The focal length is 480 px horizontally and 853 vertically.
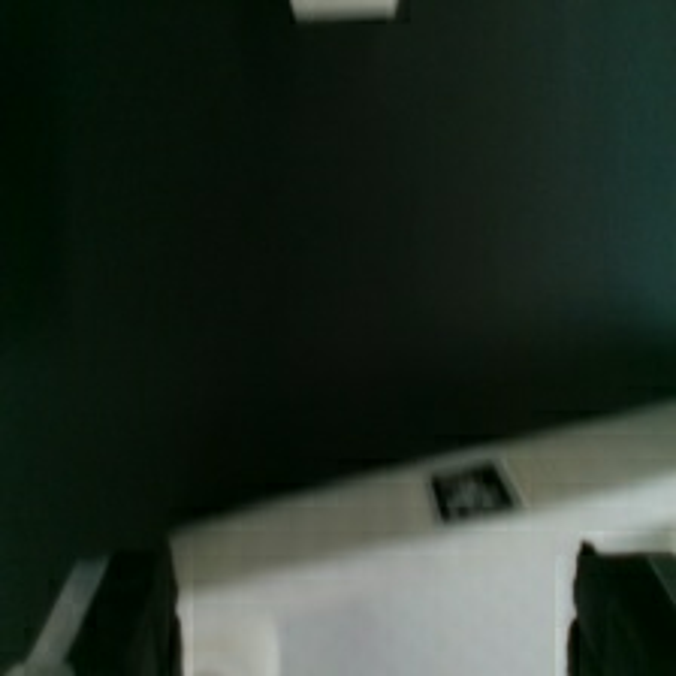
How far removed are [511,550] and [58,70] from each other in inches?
6.57

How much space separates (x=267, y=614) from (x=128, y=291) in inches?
2.89

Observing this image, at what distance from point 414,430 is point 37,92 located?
133 millimetres

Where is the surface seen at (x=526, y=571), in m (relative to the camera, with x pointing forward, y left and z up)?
(0.159, -0.061, -0.045)

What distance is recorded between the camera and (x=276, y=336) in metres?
0.154

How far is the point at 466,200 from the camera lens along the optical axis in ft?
0.492

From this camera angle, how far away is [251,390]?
0.512 ft

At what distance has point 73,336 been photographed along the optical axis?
0.507 ft

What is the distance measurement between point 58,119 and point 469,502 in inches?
5.71

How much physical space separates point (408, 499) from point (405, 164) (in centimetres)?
6.0

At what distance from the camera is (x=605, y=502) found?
15.2cm

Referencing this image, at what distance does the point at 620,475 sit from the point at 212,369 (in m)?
0.132

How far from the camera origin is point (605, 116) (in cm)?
14.7

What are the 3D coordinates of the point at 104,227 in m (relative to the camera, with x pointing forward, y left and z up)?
(0.151, 0.075, 0.019)

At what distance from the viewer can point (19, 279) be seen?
153mm

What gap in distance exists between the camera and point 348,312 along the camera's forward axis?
15.4 cm

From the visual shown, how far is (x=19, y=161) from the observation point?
0.490ft

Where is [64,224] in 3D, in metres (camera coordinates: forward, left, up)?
(0.151, 0.088, 0.019)
